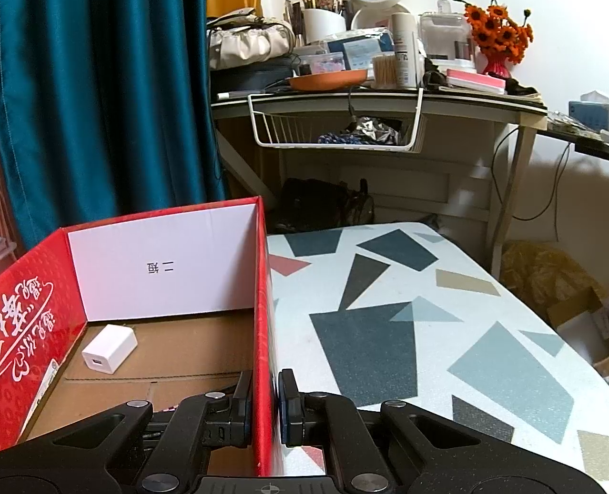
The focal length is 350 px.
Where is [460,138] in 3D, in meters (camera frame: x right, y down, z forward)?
(0.490, -0.351, 1.012)

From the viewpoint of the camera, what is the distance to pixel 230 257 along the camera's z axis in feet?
1.139

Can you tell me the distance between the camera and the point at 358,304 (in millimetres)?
389

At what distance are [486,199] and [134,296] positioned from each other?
106.2cm

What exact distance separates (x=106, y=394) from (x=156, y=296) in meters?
0.121

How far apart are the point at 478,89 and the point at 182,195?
59.0 centimetres

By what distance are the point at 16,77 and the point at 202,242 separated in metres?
0.492

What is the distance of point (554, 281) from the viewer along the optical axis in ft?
2.705

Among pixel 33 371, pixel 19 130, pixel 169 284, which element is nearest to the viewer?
pixel 33 371

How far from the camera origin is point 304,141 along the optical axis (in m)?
0.738

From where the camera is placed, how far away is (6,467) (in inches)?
1.57

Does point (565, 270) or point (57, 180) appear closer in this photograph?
point (57, 180)

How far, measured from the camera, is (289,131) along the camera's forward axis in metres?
0.733

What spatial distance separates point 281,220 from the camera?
0.998 metres

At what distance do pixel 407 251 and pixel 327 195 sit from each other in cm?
56.1

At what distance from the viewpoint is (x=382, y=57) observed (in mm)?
605

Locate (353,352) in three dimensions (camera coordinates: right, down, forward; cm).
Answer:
(4.6, 9.6, 31.4)

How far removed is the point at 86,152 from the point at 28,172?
12.2 cm

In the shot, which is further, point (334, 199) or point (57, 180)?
point (334, 199)

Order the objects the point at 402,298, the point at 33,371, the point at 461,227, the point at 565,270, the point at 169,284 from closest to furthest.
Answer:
1. the point at 33,371
2. the point at 169,284
3. the point at 402,298
4. the point at 565,270
5. the point at 461,227

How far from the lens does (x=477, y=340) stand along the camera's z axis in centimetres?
31.7

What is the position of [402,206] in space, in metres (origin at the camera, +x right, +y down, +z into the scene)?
(0.330, -0.142, 1.165)

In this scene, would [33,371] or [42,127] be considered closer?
[33,371]
